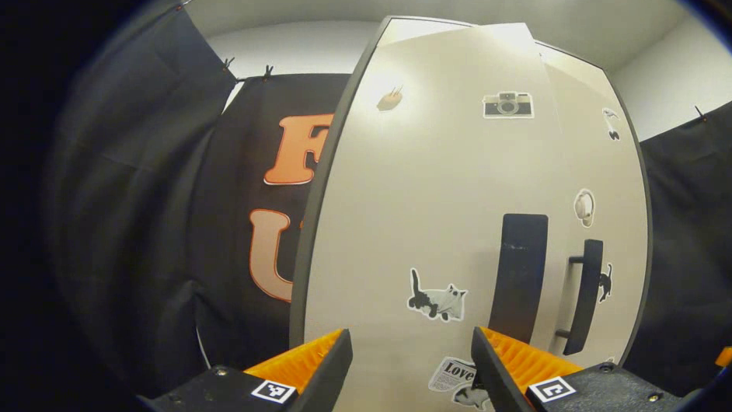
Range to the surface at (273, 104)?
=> 858 mm.
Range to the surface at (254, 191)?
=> 770 mm.
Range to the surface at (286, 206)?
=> 757 mm.
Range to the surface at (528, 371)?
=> 70 mm.
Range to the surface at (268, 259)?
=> 724 mm.
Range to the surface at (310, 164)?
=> 789 mm.
